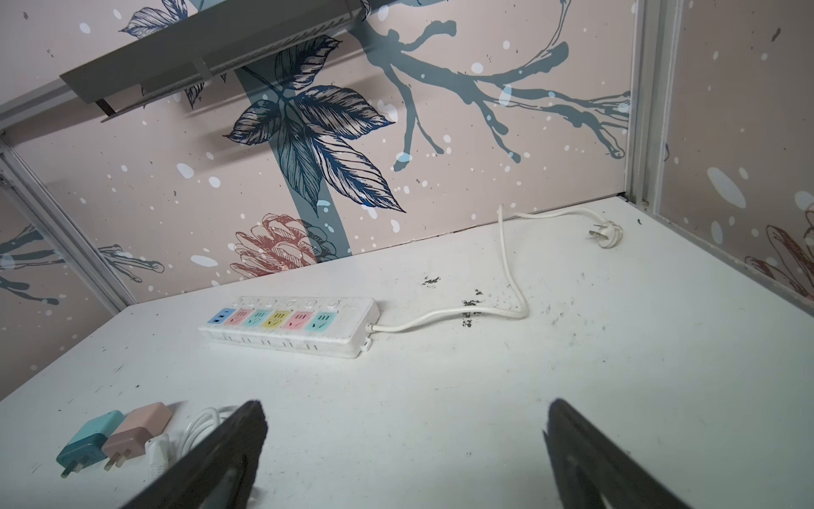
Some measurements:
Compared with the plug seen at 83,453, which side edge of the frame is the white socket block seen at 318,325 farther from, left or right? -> left
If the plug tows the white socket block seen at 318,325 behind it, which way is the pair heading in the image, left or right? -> left
